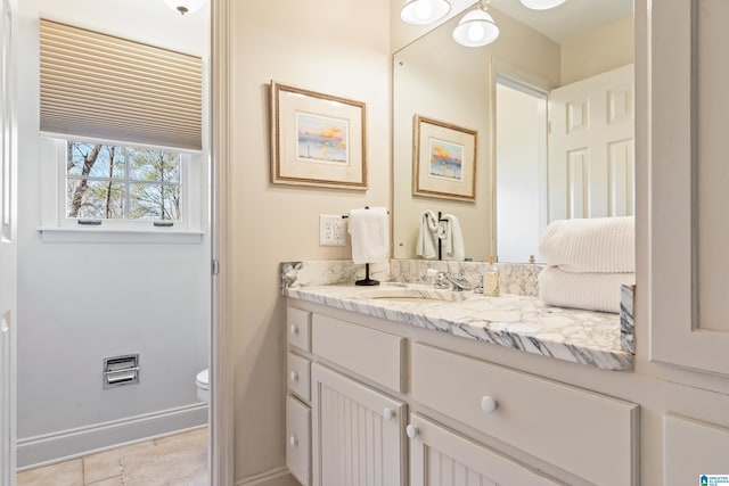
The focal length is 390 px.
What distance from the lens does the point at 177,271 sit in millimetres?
2283

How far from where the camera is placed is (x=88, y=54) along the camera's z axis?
1977mm

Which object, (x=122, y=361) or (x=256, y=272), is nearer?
(x=256, y=272)

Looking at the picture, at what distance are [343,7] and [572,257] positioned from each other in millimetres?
1488

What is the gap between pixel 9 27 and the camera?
1145mm

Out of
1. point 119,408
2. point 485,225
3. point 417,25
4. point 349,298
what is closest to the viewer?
point 349,298

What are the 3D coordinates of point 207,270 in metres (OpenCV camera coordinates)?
(-0.95, 0.17, 2.39)

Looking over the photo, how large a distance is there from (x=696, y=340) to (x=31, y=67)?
2639 mm

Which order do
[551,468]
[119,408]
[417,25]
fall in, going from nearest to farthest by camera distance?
[551,468] → [417,25] → [119,408]

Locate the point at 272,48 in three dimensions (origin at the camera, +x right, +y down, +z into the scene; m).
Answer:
(-0.37, -0.79, 1.60)

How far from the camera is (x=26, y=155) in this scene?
1.91 metres

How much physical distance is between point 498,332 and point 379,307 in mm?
376

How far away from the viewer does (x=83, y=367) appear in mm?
2027

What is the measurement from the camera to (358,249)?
1655mm

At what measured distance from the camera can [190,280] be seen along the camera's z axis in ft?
7.63

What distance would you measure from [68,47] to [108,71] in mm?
180

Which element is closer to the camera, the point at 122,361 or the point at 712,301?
the point at 712,301

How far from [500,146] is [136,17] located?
2026mm

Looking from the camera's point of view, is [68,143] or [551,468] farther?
[68,143]

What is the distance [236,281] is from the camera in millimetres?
1508

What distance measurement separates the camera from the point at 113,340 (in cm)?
210

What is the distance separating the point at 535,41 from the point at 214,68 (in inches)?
45.5

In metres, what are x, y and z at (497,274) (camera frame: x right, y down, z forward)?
(0.46, 0.11, 1.36)
